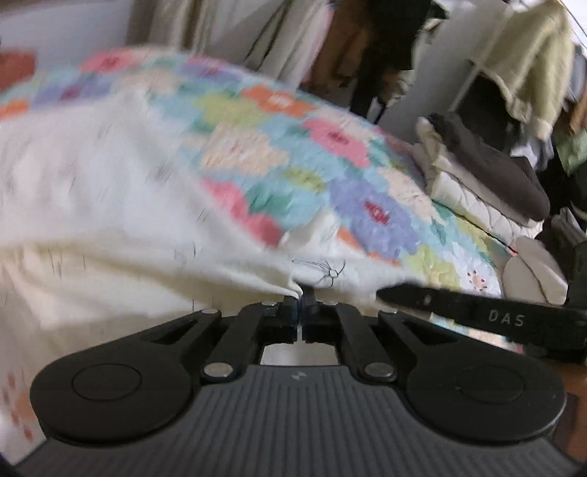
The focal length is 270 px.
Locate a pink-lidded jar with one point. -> Not visible
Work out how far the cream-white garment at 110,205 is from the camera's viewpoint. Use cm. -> 20.4 cm
